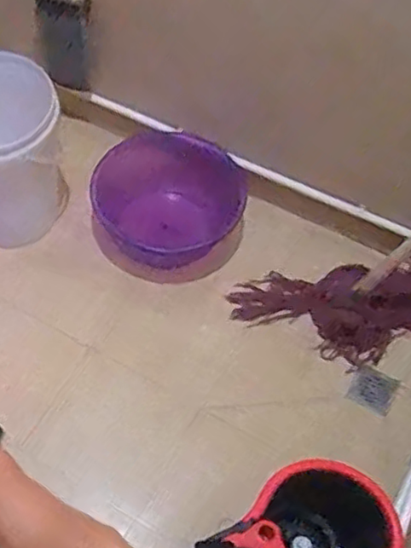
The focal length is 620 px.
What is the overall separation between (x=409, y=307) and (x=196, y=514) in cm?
72.8

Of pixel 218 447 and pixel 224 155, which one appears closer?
pixel 218 447

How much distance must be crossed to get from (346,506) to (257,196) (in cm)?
87.9

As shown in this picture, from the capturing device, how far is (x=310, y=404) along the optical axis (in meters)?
1.456

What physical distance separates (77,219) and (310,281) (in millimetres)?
627

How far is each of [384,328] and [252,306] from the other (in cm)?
31.1

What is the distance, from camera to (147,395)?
1408 mm

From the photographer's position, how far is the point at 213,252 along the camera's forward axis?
167.4 cm

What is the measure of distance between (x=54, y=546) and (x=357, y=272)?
138.6 centimetres

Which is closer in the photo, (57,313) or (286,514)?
(286,514)

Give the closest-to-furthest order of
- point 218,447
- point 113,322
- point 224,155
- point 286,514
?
point 286,514 < point 218,447 < point 113,322 < point 224,155

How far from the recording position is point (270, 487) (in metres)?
1.078

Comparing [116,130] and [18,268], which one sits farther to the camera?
[116,130]

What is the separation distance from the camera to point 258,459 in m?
1.338

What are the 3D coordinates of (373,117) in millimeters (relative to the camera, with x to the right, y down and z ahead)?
(339, -312, 1446)

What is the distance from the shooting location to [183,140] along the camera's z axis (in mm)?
1712

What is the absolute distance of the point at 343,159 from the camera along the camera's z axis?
61.49 inches

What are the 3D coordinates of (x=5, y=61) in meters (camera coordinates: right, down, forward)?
(-0.454, -0.472, 1.448)

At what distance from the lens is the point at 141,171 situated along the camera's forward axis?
5.661 feet

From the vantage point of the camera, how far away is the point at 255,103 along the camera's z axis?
163.6 centimetres

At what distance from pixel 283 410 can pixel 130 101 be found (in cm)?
90.8

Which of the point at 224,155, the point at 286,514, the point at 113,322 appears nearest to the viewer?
the point at 286,514

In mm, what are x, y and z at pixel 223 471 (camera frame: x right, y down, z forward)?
(45, 441, 1352)
